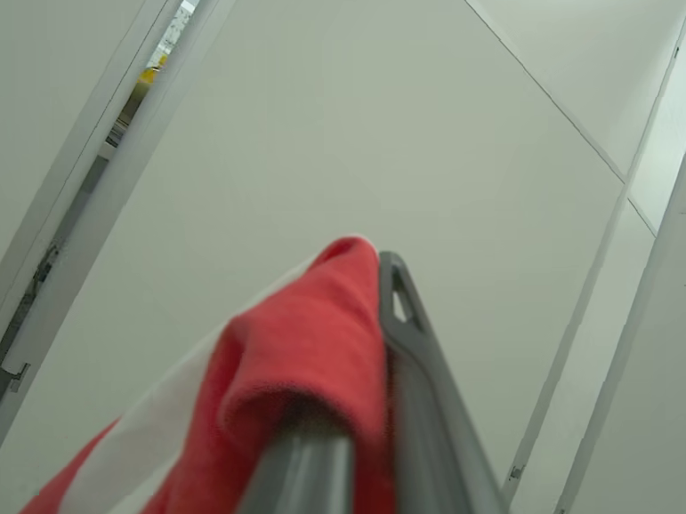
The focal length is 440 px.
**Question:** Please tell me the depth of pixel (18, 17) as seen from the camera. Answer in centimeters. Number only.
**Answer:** 40.9

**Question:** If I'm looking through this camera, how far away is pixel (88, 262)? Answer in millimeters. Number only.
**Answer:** 493

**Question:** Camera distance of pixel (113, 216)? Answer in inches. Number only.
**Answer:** 19.5

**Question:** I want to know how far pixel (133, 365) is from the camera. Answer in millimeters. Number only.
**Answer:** 541

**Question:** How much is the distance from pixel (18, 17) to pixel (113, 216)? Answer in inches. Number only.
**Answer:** 8.1

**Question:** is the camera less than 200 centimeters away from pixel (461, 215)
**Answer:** Yes

